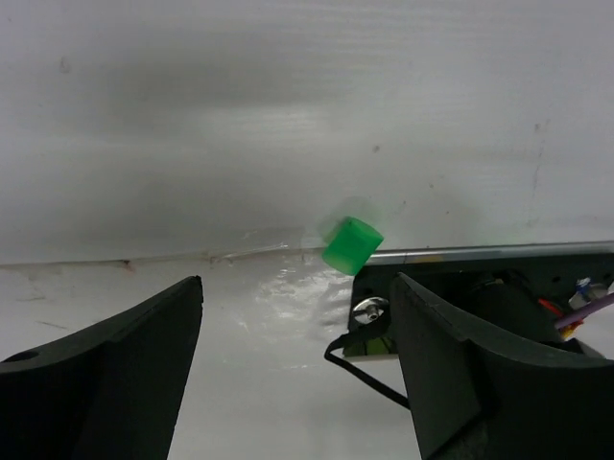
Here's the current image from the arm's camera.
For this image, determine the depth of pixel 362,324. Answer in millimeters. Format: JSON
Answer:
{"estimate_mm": 302}
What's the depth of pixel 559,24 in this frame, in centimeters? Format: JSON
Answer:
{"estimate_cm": 17.2}
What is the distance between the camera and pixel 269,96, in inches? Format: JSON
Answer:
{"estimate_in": 7.1}
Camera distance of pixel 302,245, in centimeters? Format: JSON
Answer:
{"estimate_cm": 24.2}
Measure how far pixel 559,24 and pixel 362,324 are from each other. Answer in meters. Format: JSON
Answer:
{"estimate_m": 0.225}
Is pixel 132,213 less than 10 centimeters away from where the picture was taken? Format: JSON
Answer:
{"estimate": false}
